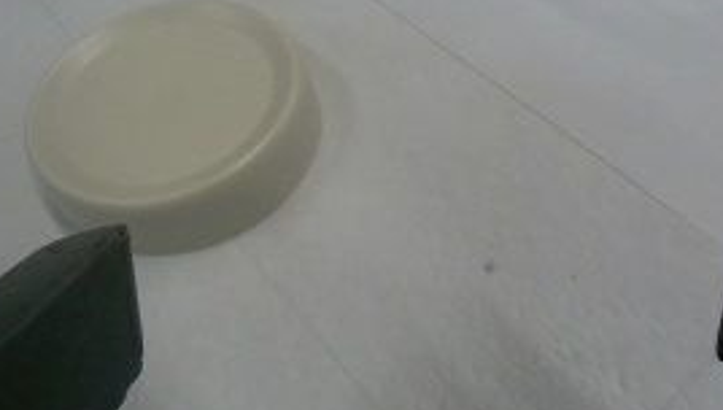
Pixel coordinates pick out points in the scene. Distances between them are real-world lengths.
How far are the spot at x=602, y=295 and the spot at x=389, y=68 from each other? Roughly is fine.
10 centimetres.

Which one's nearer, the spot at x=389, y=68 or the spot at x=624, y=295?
The spot at x=624, y=295.

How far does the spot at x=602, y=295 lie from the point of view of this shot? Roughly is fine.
15 centimetres.

